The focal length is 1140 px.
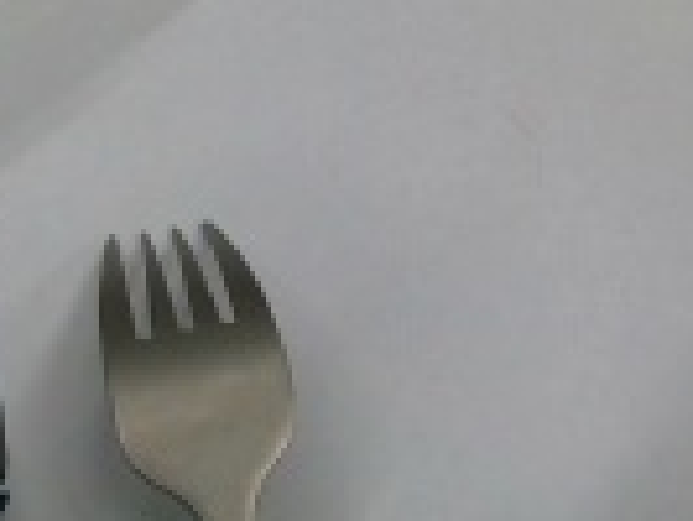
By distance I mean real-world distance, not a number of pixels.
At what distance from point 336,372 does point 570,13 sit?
0.105m

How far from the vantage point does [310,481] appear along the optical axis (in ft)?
0.559

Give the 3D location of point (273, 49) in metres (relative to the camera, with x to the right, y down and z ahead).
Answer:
(-0.014, -0.043, 0.230)

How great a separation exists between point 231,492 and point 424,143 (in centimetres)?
8.8

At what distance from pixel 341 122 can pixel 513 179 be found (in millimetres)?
35

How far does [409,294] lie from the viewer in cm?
19.2

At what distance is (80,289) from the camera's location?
190 millimetres

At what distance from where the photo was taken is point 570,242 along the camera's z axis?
7.89 inches

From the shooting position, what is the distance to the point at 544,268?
197 millimetres

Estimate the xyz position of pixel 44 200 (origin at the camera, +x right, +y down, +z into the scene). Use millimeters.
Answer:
(-52, -11, 202)

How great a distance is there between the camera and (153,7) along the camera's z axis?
0.773 ft

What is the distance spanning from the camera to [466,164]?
0.695 ft

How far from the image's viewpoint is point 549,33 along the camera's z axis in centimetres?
23.6

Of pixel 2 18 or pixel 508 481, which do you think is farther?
pixel 2 18

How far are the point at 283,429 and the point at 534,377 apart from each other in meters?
0.048

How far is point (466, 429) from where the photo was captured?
176 mm

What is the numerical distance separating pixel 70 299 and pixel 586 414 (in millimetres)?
85

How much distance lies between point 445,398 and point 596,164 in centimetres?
6.1

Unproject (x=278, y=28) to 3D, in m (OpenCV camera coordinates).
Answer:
(-0.014, -0.048, 0.234)
